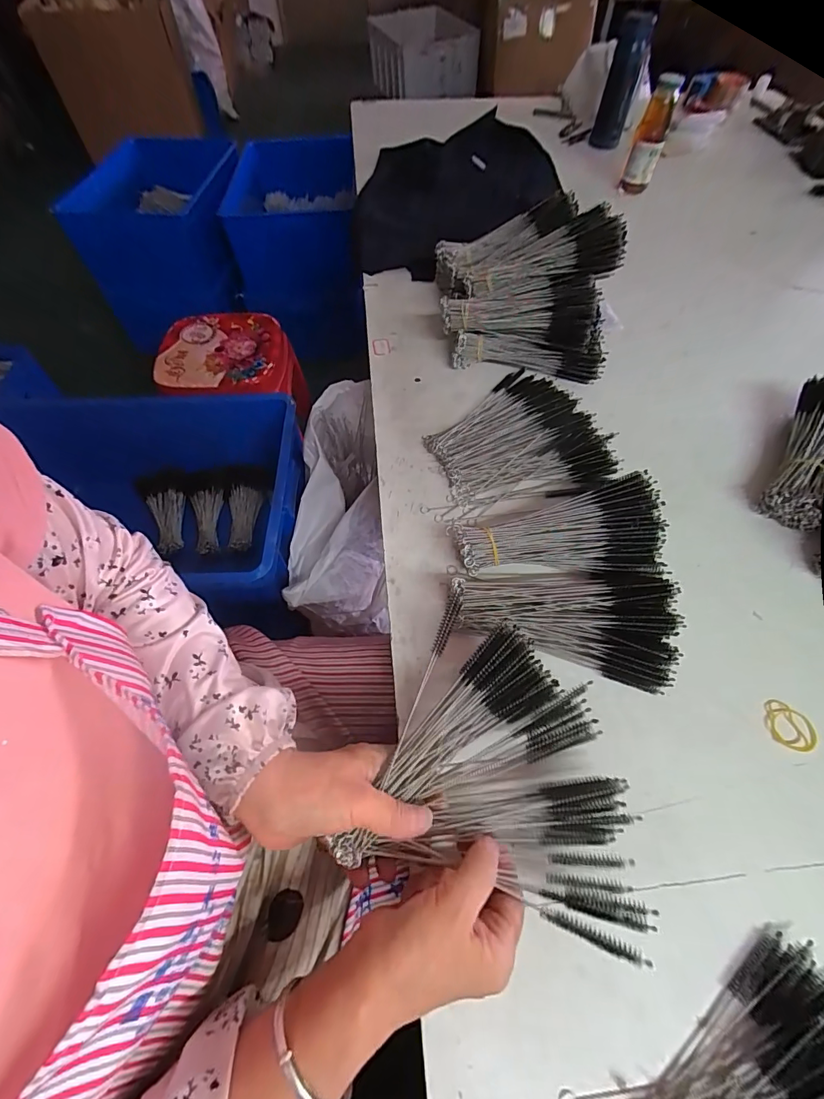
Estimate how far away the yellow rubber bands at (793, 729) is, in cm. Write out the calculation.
Edge pixels: (763, 710), (817, 744)
Actual size ≈ 5.4 cm
Apparent size = √((817 - 763)² + (744 - 710)²) = 64 px
Focal length ≈ 430 px
Depth = focal length · actual size / apparent size = 430 · 5.4 / 64 = 36.3 cm
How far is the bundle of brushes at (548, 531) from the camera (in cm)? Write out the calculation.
Edge pixels: (461, 566), (663, 506)
Actual size ≈ 20.9 cm
Apparent size = √((663 - 461)² + (566 - 506)²) = 211 px
Depth = focal length · actual size / apparent size = 430 · 20.9 / 211 = 42.6 cm
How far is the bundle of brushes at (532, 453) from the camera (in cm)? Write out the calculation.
Edge pixels: (446, 477), (611, 435)
Actual size ≈ 21.2 cm
Apparent size = √((611 - 446)² + (477 - 435)²) = 170 px
Depth = focal length · actual size / apparent size = 430 · 21.2 / 170 = 53.6 cm
